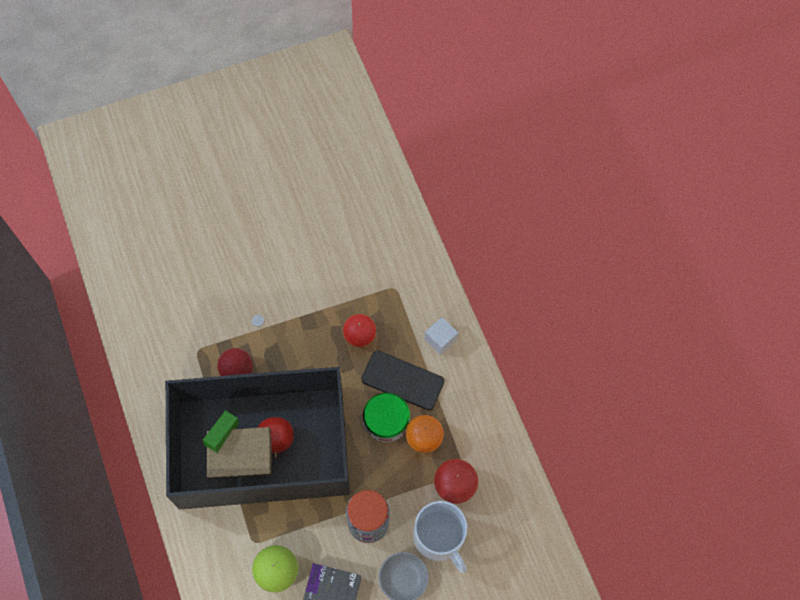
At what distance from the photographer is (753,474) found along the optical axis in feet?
8.55

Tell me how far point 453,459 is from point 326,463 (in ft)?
0.75

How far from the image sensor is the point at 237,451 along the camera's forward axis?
181.4 centimetres

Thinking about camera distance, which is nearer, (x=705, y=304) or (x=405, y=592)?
(x=405, y=592)

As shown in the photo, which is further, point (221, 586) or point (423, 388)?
point (423, 388)

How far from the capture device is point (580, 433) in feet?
8.65

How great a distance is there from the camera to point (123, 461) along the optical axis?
2.59m

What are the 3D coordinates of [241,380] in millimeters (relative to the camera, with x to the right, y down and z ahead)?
(-275, 140, 1840)

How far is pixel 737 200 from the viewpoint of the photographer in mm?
2882

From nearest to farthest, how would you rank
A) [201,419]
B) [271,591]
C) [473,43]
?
[271,591] < [201,419] < [473,43]

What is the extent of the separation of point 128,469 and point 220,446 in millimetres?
867

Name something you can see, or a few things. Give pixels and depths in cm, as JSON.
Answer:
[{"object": "bowl", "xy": [403, 576], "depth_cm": 181.9}]

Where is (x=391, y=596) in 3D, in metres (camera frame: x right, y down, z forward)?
(-0.014, 0.502, 1.796)

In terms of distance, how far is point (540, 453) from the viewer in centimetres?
261.6

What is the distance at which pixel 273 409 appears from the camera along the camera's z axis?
192.4cm

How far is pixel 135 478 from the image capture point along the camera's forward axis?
257.8cm

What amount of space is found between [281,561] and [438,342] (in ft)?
1.57

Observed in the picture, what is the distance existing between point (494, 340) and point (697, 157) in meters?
0.79
